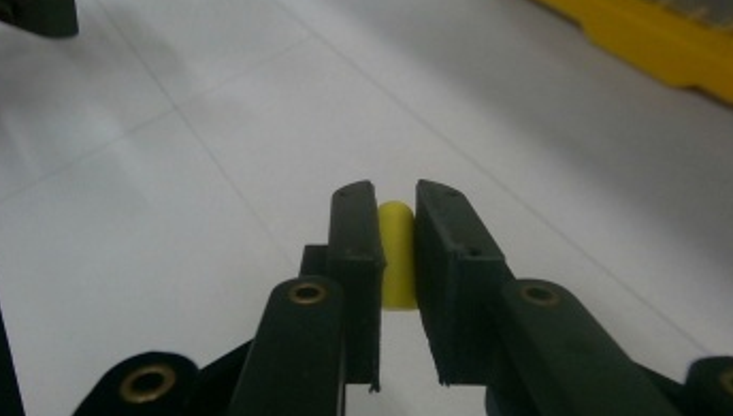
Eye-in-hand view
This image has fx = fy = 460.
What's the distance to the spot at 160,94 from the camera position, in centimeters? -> Around 25.4 cm
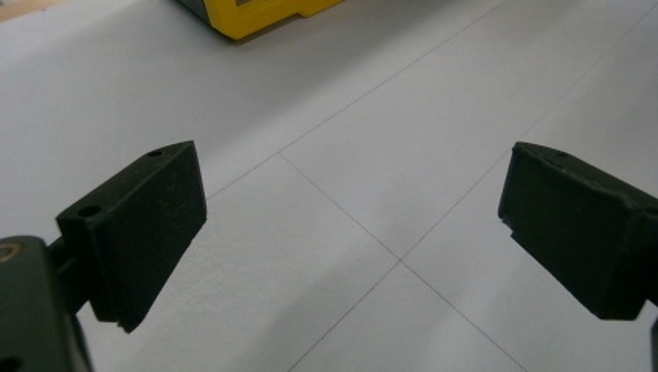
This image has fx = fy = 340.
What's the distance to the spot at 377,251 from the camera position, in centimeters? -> Around 15.7 cm
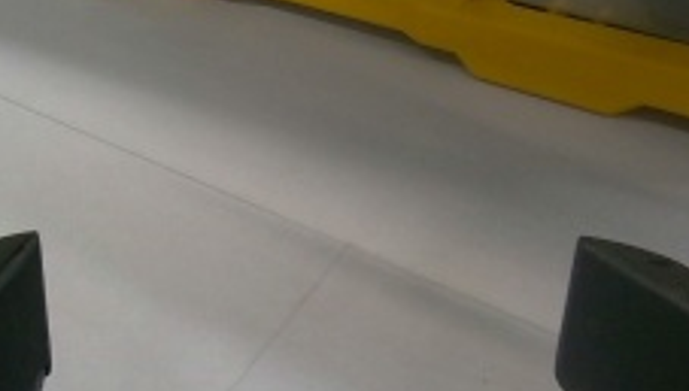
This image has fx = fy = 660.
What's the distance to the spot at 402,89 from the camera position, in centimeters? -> Around 26.1 cm
